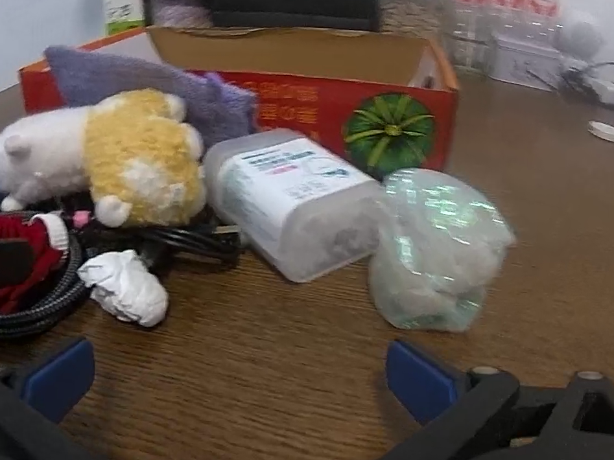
[request] If I poke the white tissue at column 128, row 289 on its left side, will it slide toward the centre of the photo?
[reply] yes
[request] Is the arm more likely to bump nearby things while moving the white plastic container at column 305, row 207 than while moving the white tissue?
[reply] yes
[request] Assuming grippers parked at each side edge of the image and the closer one picks things up, will the left gripper pick up the white tissue?
[reply] yes
[request] In a smallest-to-largest lineup, would putting the white plastic container at column 305, row 207 before the white tissue be a mistake?
[reply] yes
